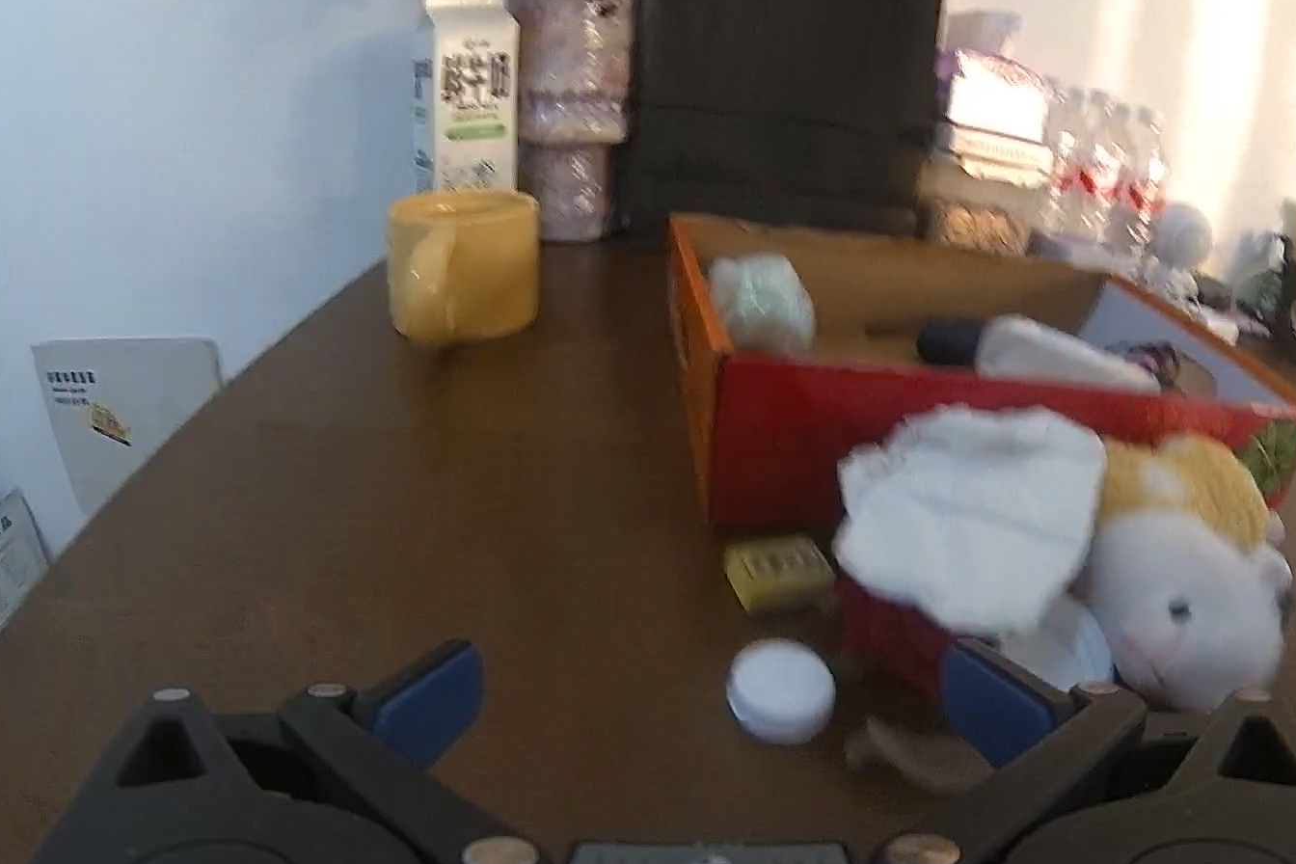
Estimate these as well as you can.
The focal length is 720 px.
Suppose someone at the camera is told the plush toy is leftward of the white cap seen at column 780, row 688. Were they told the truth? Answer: no
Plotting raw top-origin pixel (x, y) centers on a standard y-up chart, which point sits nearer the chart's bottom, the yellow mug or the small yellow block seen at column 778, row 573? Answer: the yellow mug
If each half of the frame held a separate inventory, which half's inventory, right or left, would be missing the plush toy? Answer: left
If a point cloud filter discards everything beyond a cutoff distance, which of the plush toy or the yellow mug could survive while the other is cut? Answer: the plush toy
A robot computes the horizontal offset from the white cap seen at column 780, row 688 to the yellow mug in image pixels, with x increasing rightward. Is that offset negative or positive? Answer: negative
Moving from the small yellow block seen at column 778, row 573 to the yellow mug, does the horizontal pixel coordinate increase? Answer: no
